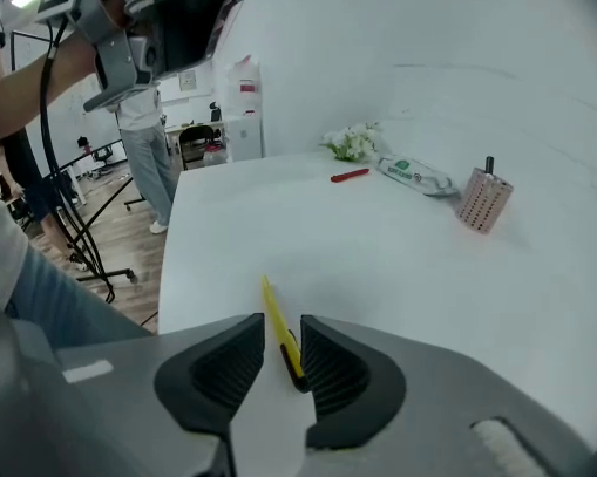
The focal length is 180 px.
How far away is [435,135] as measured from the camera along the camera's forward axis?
348 millimetres

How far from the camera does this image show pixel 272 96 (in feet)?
3.343

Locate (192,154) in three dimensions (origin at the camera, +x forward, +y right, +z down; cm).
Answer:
(176.2, -124.4, -100.5)

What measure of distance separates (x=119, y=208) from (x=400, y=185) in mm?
2584

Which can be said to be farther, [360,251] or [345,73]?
[345,73]

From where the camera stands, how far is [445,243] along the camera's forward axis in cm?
22.5

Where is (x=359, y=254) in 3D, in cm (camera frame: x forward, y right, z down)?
(20.5, 7.2, 2.0)

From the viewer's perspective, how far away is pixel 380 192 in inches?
13.40

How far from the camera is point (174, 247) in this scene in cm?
19.5

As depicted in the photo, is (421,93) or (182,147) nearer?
(421,93)

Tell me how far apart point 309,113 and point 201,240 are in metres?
0.850

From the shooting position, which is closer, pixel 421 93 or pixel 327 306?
pixel 327 306

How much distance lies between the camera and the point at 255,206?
0.277 meters

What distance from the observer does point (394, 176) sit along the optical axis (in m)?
0.402

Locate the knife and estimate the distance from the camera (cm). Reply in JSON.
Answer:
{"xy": [272, 312], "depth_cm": 13.6}

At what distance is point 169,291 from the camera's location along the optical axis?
0.148 m

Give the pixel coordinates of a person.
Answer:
(149,152)

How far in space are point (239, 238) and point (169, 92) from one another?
4.077m

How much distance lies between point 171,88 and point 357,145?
3.945 meters
